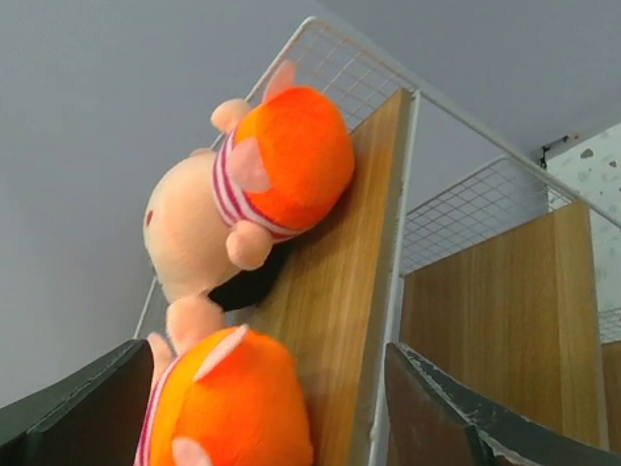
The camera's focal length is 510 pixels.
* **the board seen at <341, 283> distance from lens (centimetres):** 27.1
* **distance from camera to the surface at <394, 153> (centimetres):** 28.5
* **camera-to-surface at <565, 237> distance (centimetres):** 36.3
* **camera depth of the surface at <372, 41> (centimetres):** 70.3
